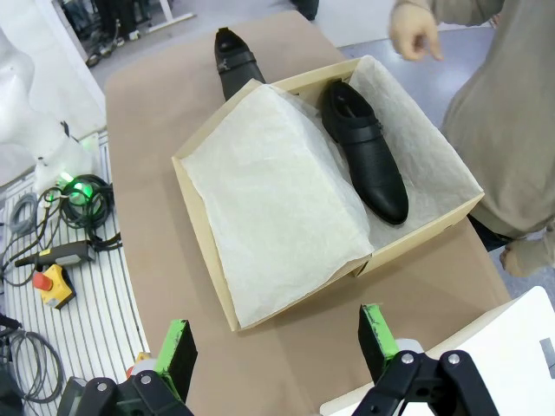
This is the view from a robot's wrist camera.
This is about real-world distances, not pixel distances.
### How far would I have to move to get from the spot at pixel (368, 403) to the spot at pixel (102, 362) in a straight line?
0.690 m

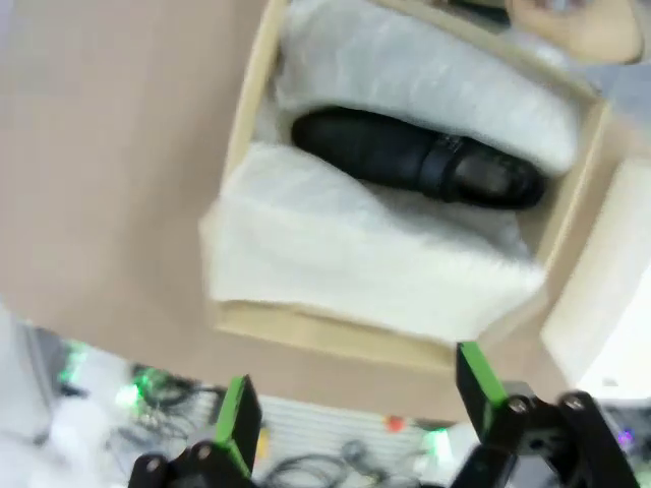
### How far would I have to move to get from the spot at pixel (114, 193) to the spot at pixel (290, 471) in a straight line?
0.794 m

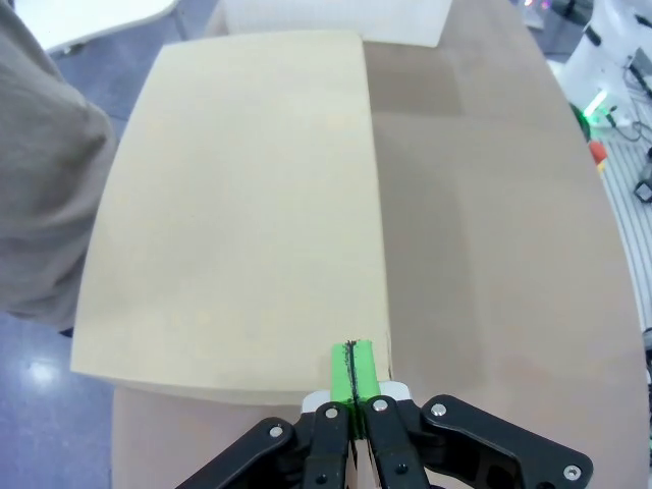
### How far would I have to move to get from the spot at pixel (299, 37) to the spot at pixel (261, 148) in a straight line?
0.151 m

